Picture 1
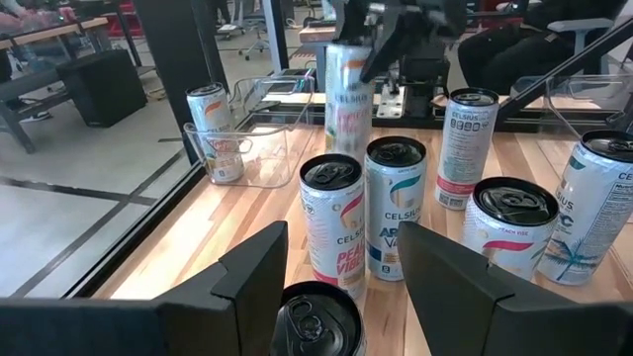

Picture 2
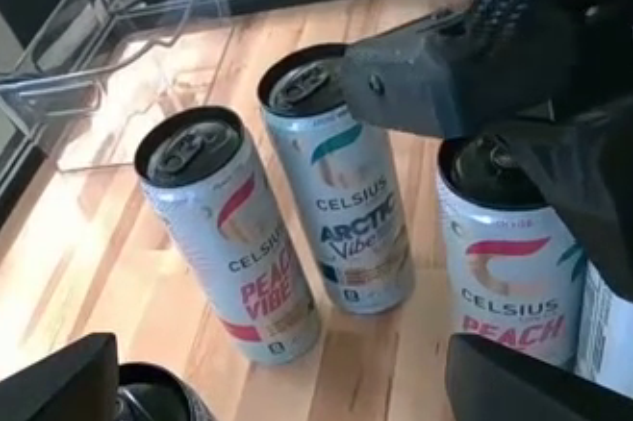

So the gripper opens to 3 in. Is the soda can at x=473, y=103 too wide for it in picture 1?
Nope.
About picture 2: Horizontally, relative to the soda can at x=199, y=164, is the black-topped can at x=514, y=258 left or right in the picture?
Right.
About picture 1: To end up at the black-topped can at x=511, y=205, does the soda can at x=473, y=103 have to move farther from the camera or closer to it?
Closer.
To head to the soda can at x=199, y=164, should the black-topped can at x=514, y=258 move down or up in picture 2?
Up.
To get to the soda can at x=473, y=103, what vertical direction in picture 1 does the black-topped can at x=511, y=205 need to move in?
Up.
